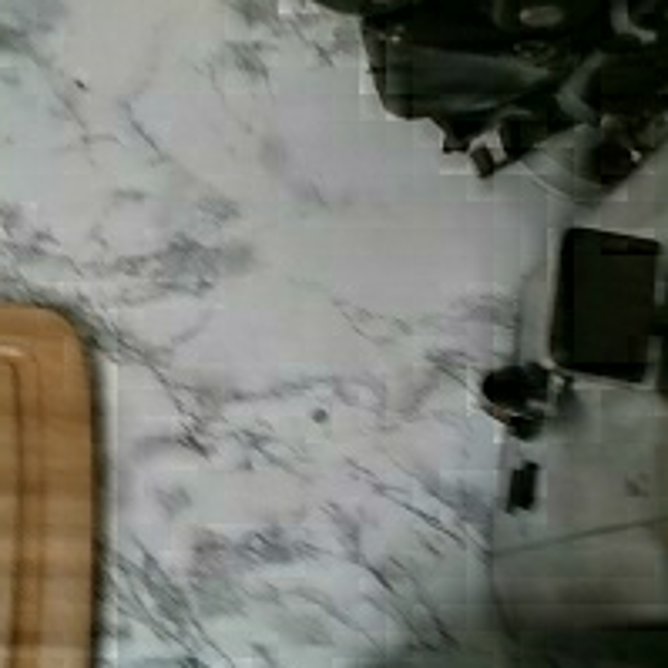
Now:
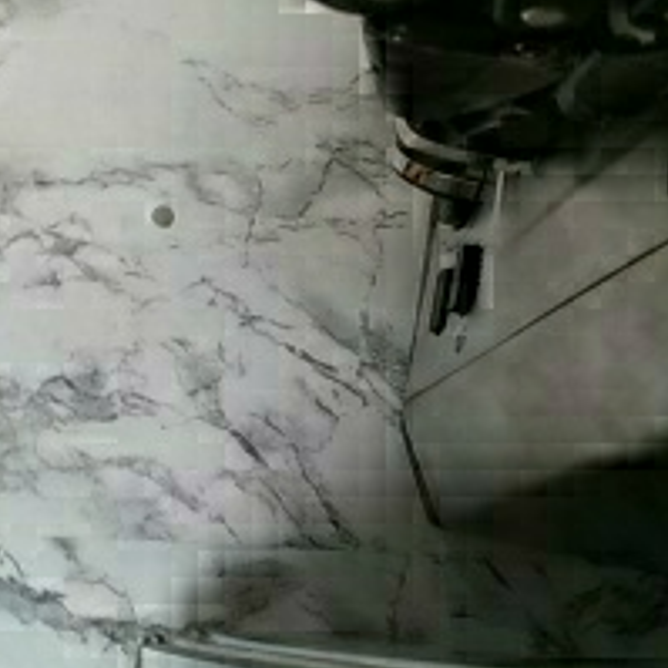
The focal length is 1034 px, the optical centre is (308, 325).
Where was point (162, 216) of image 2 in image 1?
[319, 416]
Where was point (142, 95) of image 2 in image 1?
[302, 330]
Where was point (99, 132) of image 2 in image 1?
[273, 358]
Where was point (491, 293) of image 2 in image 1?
[543, 502]
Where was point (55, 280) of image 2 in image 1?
[249, 466]
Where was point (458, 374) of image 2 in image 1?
[523, 552]
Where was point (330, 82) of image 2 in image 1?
[435, 309]
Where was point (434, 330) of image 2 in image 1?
[508, 511]
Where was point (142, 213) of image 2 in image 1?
[305, 414]
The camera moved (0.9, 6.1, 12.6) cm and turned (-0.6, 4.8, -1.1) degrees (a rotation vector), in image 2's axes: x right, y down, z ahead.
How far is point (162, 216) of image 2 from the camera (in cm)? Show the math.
Match in image 1: (319, 416)
Lens distortion: small
Corrected for the turn = (319, 416) rotated by (0.6, -4.8, 1.1) degrees = (231, 405)
Parallax in y = 405 - 216 = 189 px
Pixels from centre = 405 - 325 = 80 px
Depth = (focal length * move down - pixels from centre * move ahead) / parallax = (1034 * 6.1 - 80 * 12.6) / 189 = (6307.4 - 1008) / 189 = 5299.4 / 189 = 28.0 cm
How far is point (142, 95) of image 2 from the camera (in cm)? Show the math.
Match in image 1: (302, 330)
Lens distortion: small
Corrected for the turn = (302, 330) rotated by (0.6, -4.8, 1.1) degrees = (215, 318)
Parallax in y = 318 - 95 = 223 px
Pixels from centre = 318 - 325 = -7 px
Depth = (focal length * move down - pixels from centre * move ahead) / parallax = (1034 * 6.1 - (-7) * 12.6) / 223 = (6307.4 - (-88.2)) / 223 = 6395.6 / 223 = 28.7 cm
